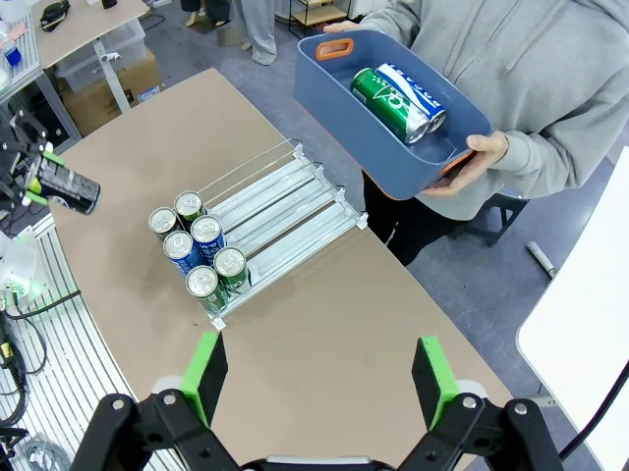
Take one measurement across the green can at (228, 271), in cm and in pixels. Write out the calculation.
True size: about 4.6 cm
Endpoints: (220, 276), (245, 264)
Apparent size = sqrt((245 - 220)^2 + (276 - 264)^2) = 28 px
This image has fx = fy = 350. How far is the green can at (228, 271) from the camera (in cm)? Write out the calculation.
Distance from the camera = focal length * true size / apparent size = 350 * 4.6 / 28 = 57.5 cm
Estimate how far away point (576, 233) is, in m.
1.922
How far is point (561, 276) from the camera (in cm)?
76.2
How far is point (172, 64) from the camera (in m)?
2.140
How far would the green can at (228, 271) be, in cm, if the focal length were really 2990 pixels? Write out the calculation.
Distance from the camera = focal length * true size / apparent size = 2990 * 4.6 / 28 = 491.2 cm
